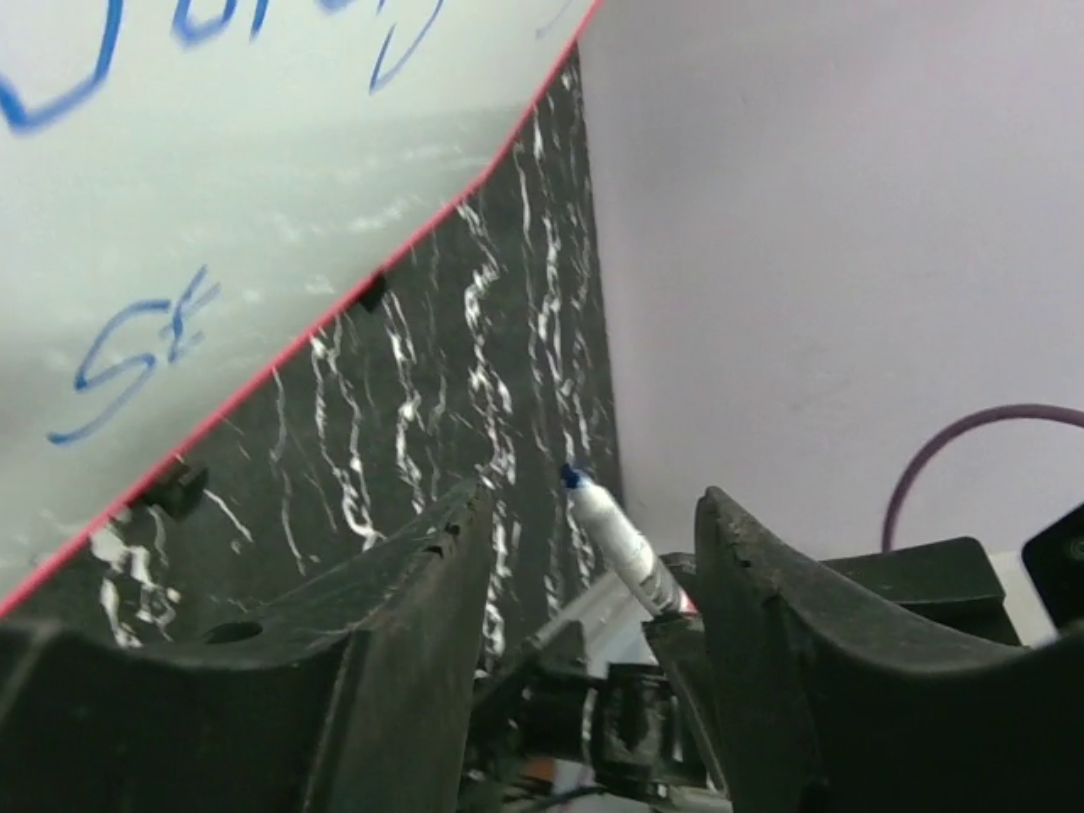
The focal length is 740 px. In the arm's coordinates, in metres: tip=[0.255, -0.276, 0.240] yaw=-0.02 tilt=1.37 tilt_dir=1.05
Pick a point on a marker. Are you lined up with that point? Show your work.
Marker: pixel (607, 525)
Where the gripper would land if it went straight down: (590, 500)
Error right in the picture ~ 0.002 m
Error up in the picture ~ -0.005 m
Picture right, in the arm's axes = (cos(yaw), sin(yaw)) = (cos(-0.02), sin(-0.02)) = (1.000, -0.020)
Picture up, in the arm's axes = (-sin(yaw), cos(yaw)) = (0.020, 1.000)
Move = error right * picture right + error up * picture up = 0.002 * (1.000, -0.020) + (-0.005) * (0.020, 1.000) = (0.002, -0.005) m
New position = tip + move = (0.255, -0.276) + (0.002, -0.005) = (0.257, -0.281) m
Distance to move = sqrt(0.002**2 + (-0.005)**2) = 0.005 m
Lined up (within 0.02 m)? 0.005 < 0.02, so yes
